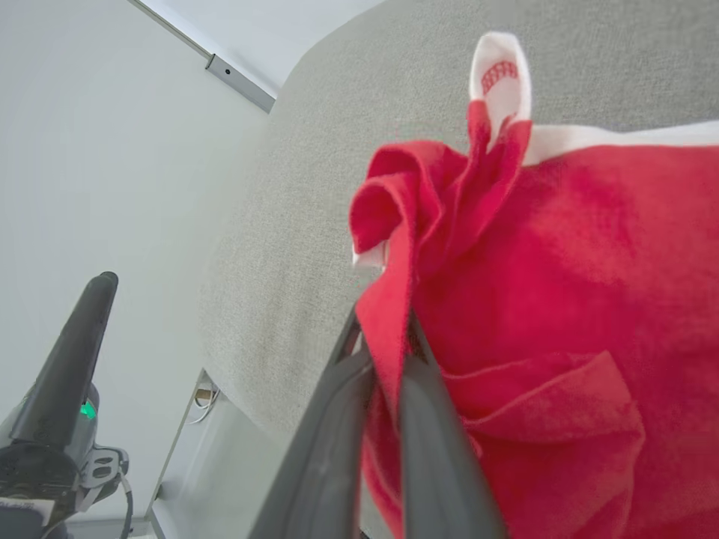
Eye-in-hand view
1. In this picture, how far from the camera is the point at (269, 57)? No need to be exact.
82 cm.
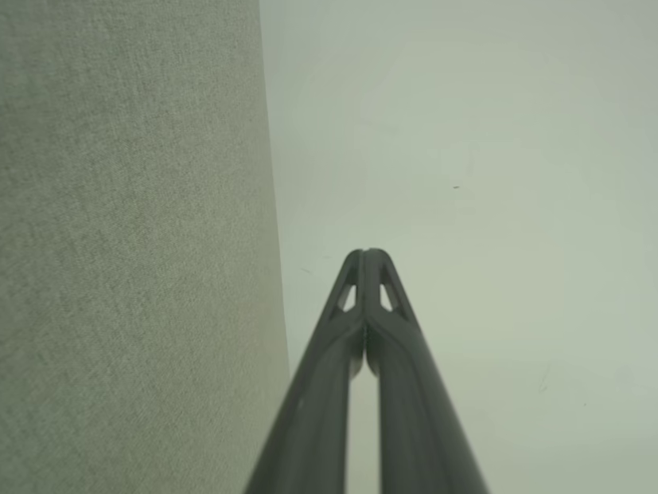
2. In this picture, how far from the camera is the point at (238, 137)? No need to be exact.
23 cm.
